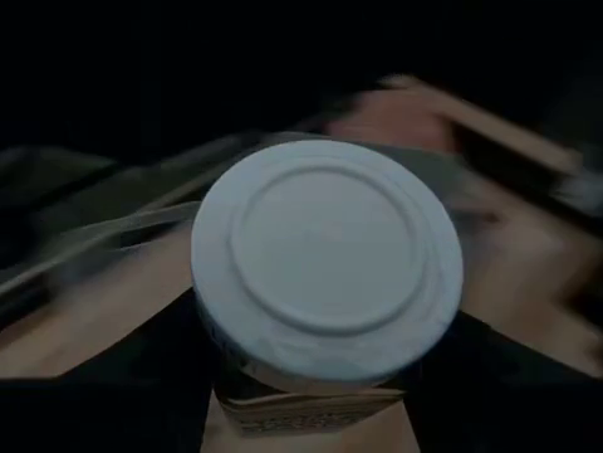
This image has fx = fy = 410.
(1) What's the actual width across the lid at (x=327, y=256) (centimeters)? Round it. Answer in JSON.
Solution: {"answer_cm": 5}
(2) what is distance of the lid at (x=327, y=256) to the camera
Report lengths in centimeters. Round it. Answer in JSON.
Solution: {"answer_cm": 7}
